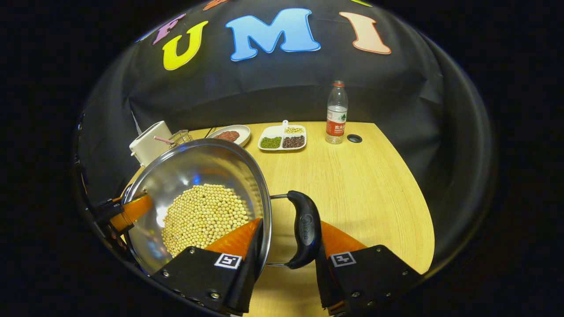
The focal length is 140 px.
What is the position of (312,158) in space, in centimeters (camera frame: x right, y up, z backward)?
(8.1, 1.0, -38.9)

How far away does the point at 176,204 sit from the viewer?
18.9 centimetres

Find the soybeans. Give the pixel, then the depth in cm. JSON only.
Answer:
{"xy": [202, 215], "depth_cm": 17.3}

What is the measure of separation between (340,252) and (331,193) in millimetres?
228

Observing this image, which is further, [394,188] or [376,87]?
[376,87]

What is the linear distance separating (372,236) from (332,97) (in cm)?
39.1

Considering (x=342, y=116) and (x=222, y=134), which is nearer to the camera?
(x=342, y=116)

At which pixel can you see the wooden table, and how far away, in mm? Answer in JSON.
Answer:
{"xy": [361, 185], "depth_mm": 288}

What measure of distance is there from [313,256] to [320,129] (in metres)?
0.499

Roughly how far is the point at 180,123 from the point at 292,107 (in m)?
0.635

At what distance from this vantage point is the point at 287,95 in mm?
500

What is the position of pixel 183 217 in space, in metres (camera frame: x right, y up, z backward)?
(-0.161, -0.101, -0.170)

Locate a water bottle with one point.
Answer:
[336,113]

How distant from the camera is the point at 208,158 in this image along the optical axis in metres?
0.208

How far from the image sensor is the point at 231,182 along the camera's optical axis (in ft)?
0.666

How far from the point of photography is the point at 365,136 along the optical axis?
443 mm

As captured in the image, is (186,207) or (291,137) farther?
(291,137)

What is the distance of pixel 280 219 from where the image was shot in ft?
0.842

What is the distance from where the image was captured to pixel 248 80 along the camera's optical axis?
18.22 inches

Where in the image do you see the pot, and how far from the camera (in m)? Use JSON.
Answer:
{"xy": [198, 167], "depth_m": 0.216}

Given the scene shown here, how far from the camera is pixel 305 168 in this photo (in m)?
0.364
